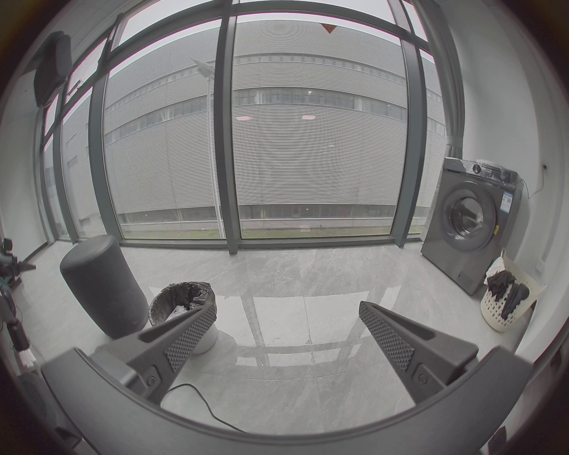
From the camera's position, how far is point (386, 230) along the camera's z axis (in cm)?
128.9

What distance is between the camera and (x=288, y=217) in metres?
1.22

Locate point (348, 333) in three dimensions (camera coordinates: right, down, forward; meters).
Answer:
(0.282, 0.460, 0.559)

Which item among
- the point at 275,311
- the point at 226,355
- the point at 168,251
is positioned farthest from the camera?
the point at 168,251

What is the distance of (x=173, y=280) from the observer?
0.86 m

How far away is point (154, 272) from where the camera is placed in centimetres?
90.6

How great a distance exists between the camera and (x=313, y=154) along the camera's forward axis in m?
1.02

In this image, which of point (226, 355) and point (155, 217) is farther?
point (155, 217)

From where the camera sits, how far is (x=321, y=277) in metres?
0.92

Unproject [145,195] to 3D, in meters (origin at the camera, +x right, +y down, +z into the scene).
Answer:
(-1.264, -0.298, 1.085)

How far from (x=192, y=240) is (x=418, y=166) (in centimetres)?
200.7

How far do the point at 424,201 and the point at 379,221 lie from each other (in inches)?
18.35

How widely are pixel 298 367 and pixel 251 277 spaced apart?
0.59 metres

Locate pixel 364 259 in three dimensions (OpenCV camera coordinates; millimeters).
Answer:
(606, 234, 1062)

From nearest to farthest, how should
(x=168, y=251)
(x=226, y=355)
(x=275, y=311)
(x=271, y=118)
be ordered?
(x=226, y=355) < (x=275, y=311) < (x=271, y=118) < (x=168, y=251)

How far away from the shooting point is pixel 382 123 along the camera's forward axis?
35.57 inches

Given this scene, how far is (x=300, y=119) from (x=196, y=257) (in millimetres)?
1295

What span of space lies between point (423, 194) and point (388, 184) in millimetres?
356

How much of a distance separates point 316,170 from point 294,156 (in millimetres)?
190

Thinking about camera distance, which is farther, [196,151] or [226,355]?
[196,151]

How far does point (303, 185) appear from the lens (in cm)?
111.2

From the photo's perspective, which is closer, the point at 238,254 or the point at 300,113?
the point at 300,113

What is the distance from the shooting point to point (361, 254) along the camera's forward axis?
1127 mm
